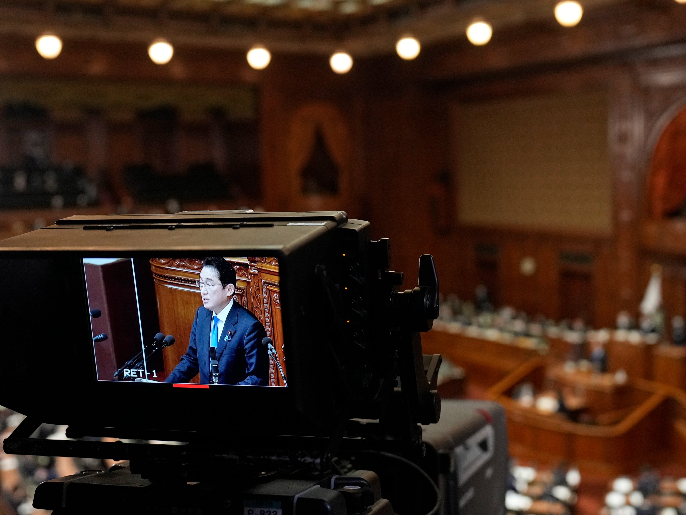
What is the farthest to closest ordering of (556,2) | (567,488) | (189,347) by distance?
(556,2), (567,488), (189,347)

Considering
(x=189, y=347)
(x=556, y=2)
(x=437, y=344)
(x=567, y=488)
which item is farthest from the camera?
(x=437, y=344)

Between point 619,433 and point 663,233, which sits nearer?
point 619,433

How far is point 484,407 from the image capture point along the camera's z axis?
7.96 ft

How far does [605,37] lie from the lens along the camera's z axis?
11066mm

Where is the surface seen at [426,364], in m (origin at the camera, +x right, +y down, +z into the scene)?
(0.20, 0.26, 1.98)

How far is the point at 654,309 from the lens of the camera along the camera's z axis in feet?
36.0

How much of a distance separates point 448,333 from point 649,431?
12.5 ft

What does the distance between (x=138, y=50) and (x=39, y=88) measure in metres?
1.89

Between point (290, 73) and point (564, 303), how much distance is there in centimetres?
613

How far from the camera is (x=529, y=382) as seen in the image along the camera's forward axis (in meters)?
11.0

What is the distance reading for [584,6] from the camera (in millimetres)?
10938

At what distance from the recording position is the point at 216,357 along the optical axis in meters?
1.63

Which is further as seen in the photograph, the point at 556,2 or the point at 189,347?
the point at 556,2

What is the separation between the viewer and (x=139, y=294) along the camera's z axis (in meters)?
1.65

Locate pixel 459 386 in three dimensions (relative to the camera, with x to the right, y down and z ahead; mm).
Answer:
(1657, 1829, 11521)

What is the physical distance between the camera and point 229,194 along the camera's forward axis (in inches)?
547

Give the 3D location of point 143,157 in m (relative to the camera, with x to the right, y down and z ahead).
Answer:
(-3.57, -1.80, 14.36)

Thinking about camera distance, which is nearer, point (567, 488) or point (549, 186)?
point (567, 488)

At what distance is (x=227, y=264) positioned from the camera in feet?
5.15

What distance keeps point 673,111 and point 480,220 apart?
4.37 meters

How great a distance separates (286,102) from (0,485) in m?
8.91

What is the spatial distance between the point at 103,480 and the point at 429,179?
529 inches
